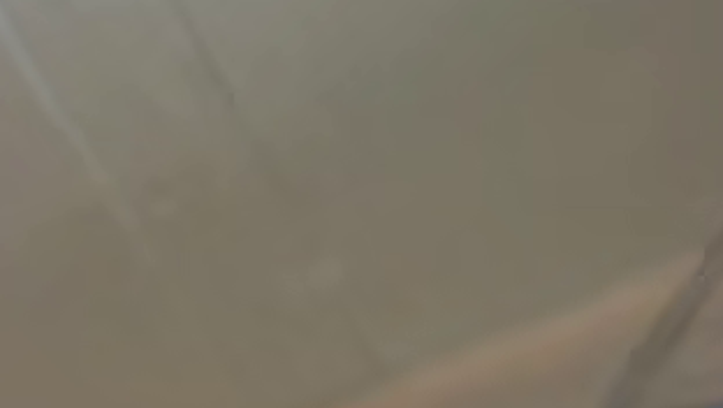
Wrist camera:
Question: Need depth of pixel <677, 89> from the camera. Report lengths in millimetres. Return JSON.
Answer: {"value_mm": 544}

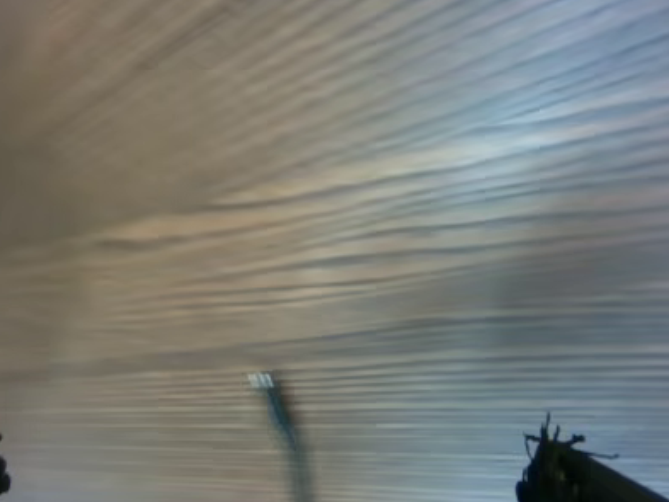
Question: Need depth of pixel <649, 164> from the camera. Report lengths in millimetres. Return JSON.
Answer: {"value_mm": 210}

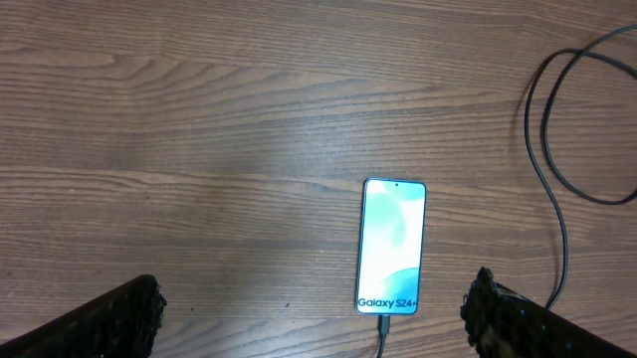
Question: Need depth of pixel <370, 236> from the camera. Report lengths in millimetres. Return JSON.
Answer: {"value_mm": 375}

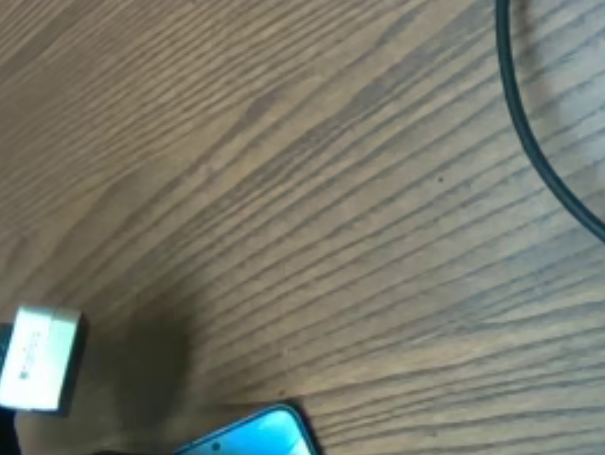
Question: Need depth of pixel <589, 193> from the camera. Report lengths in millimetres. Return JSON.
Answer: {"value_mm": 254}

